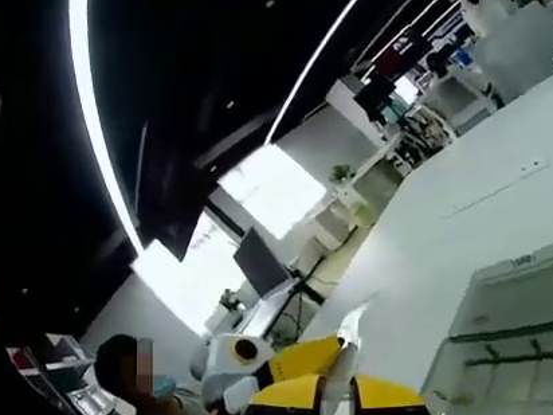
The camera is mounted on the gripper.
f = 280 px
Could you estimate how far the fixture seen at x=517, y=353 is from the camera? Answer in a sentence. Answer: In camera coordinates, the fixture seen at x=517, y=353 has a depth of 0.6 ft.
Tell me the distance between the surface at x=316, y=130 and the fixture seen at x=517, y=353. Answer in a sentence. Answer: As the crow flies, the surface at x=316, y=130 to the fixture seen at x=517, y=353 is 19.6 ft.
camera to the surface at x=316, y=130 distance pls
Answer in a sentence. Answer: From the lens, the surface at x=316, y=130 is about 19.2 ft away.
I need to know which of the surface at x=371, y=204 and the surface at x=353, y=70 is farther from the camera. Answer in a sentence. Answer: Looking at the surface at x=371, y=204 and the surface at x=353, y=70, the one further back is the surface at x=353, y=70.
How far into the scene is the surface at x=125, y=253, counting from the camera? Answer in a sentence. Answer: In this image, the depth of the surface at x=125, y=253 is roughly 13.1 ft.
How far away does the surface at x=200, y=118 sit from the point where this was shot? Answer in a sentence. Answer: The range from the camera to the surface at x=200, y=118 is 11.7 ft.
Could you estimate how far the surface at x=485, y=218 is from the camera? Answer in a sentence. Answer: The camera is separated from the surface at x=485, y=218 by 1.4 ft.
